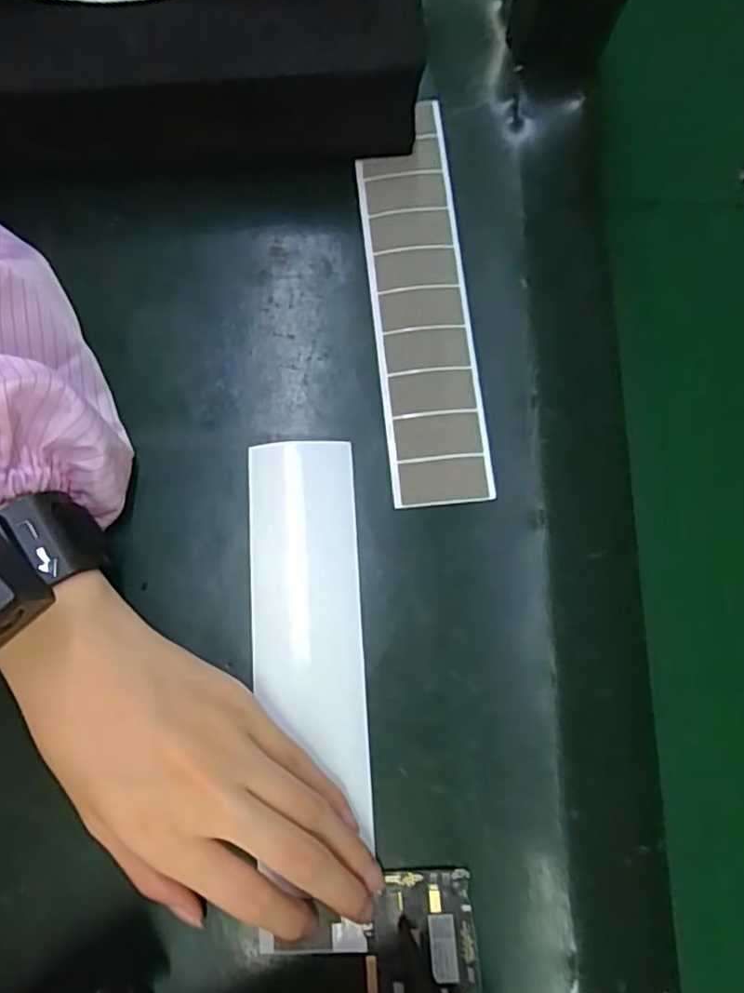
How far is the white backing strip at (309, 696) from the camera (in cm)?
28.4
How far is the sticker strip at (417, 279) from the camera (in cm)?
31.7
